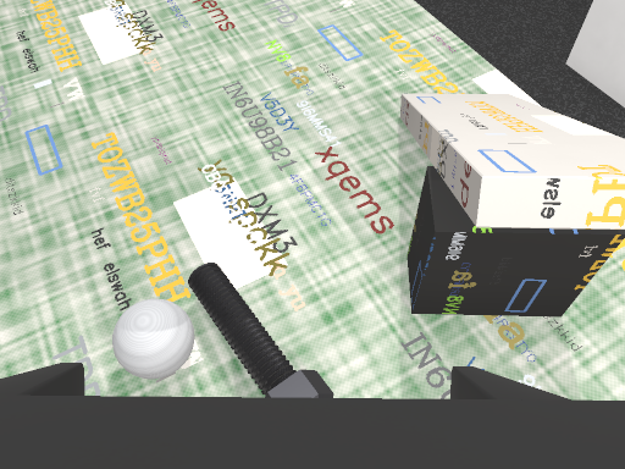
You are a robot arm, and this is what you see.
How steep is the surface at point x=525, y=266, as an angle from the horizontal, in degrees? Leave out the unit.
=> 90
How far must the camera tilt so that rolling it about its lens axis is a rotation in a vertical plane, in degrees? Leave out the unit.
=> 55
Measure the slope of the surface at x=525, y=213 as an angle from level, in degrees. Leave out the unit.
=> 57
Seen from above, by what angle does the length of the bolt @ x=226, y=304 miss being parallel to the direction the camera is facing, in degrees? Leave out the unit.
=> 34
